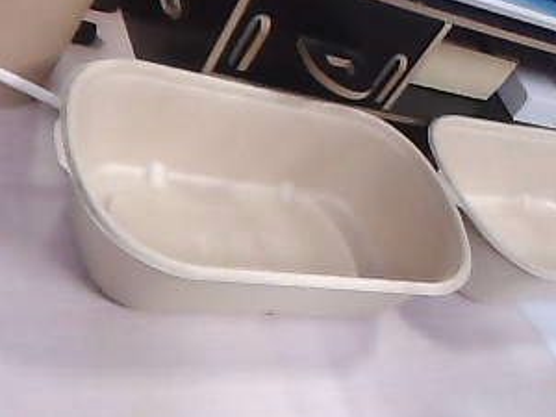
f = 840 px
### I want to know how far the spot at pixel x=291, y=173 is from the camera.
Approximately 0.42 m

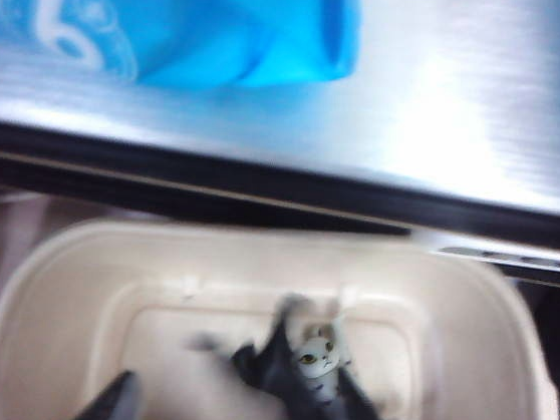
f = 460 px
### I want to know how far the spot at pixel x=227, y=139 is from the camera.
Approximately 0.10 m

